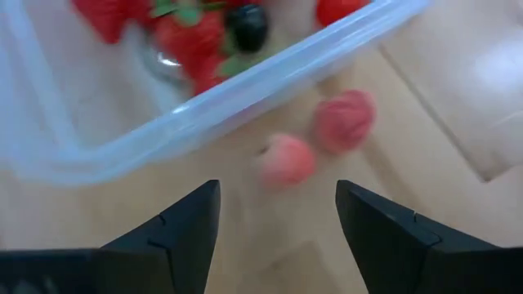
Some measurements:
Taking the pink fruit at [346, 113] as reference, the dark cherry appears on the left side in the photo.
The displacement taking the pink fruit at [346, 113] to the strawberry at [104, 12], expressed in the camera's left/right, up/down and forward/back, is 5 inches to the left, 2 inches up and 1 inch forward.
Toward the pink fruit at [346, 113], the dark cherry must move in the image in this vertical direction: down.
